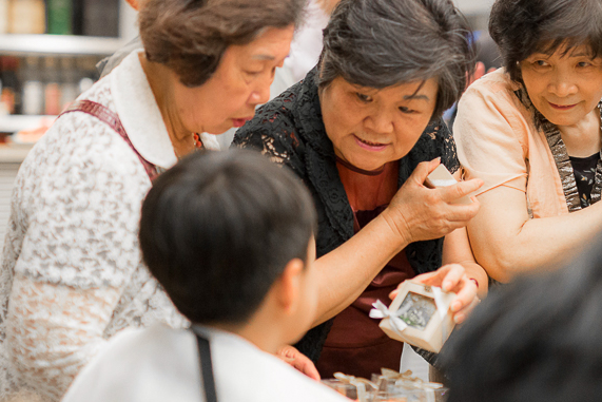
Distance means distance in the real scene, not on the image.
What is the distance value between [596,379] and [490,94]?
1.26 meters

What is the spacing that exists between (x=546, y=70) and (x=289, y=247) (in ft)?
3.06

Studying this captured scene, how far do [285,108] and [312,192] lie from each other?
189 mm

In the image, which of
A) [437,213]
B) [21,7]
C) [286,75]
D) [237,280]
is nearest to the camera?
[237,280]

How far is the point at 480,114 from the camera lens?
6.68 ft

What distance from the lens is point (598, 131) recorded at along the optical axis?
6.79 ft

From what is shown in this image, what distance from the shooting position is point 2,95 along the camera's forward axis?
21.7 ft

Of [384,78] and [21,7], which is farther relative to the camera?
[21,7]

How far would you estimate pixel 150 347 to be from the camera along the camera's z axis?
1168 millimetres

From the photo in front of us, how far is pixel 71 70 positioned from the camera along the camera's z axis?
678 centimetres

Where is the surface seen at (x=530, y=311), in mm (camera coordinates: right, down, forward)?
(218, 105, 908)

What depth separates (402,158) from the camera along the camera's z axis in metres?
2.02

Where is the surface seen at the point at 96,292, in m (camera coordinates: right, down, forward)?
(-0.31, 0.14, 1.45)

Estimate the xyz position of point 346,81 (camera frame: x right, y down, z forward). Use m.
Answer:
(0.09, -0.23, 1.85)

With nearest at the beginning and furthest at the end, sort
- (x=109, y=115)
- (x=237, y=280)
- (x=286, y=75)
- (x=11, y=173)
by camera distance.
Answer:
(x=237, y=280) < (x=109, y=115) < (x=286, y=75) < (x=11, y=173)

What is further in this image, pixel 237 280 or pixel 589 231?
pixel 589 231

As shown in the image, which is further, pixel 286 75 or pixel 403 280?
pixel 286 75

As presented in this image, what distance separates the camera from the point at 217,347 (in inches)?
45.0

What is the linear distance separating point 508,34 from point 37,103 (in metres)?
5.20

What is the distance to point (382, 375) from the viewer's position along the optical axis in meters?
1.75

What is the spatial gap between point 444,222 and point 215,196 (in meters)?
0.75

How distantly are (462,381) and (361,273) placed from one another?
2.79 ft

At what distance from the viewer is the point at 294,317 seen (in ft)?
4.30
